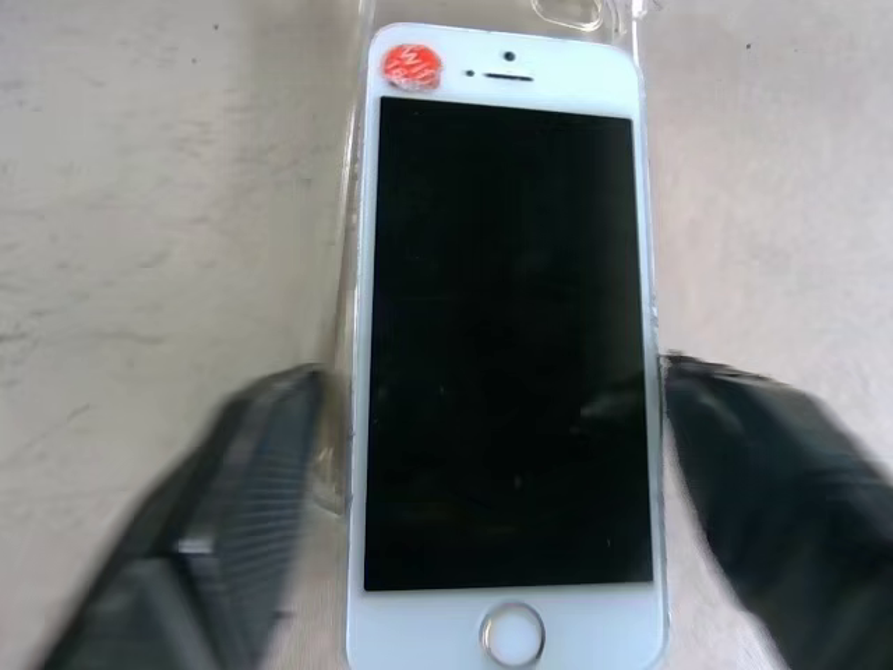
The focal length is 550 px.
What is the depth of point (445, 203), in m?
0.099
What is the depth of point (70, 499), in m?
0.098
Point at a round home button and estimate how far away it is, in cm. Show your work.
Position in the image: (512, 631)
Endpoints: (480, 635), (544, 635)
Size in the image = 544 - 480 = 64 px
True size ~ 1.1 cm
Distance from the camera = focal length * true size / size in the image = 550 * 1.1 / 64 = 9.5 cm
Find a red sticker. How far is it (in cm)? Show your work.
Position in the image: (413, 66)
Endpoints: (383, 67), (441, 67)
Size in the image = 441 - 383 = 58 px
True size ~ 1.1 cm
Distance from the camera = focal length * true size / size in the image = 550 * 1.1 / 58 = 10.4 cm
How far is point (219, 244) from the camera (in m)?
0.108
